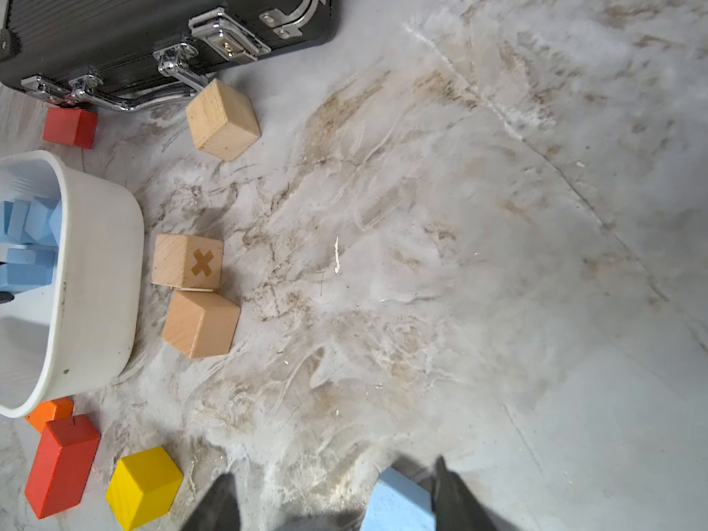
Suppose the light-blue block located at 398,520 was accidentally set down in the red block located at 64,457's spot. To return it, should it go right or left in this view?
right

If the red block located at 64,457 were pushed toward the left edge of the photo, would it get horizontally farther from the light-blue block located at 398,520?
yes

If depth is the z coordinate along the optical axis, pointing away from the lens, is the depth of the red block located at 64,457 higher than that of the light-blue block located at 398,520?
yes

